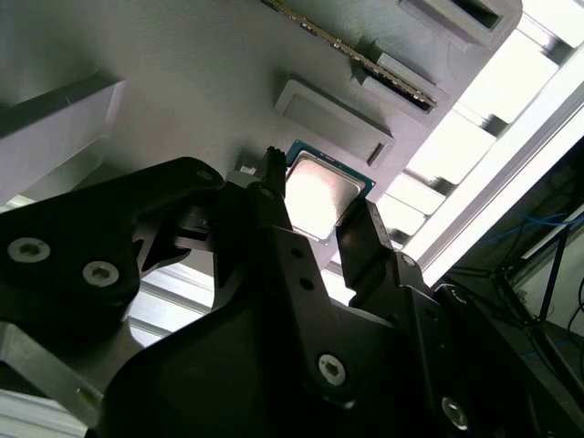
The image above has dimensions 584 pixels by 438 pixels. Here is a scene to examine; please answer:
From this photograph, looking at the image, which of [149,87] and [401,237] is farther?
[401,237]

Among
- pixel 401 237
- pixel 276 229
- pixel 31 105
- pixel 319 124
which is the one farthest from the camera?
pixel 401 237

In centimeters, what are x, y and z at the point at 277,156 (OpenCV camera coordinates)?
(-0.5, -2.4, 14.7)

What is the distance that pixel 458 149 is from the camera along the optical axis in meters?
0.19

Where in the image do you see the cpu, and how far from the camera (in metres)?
(321, 193), 0.153 metres

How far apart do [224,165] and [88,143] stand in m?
0.07

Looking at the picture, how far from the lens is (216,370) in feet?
0.21

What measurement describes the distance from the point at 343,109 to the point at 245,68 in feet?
0.16

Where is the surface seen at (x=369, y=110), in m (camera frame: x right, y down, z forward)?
(0.038, -0.051, 0.174)

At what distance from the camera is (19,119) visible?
11.6cm

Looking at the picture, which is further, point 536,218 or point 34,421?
point 536,218

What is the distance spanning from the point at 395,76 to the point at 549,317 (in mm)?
1471

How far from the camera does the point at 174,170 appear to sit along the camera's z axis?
110 mm

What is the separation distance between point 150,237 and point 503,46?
0.17m

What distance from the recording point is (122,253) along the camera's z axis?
2.98 inches

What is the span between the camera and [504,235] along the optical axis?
1222 millimetres

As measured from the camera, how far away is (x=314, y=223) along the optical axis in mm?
159

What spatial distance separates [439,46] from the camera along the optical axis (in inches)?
6.24
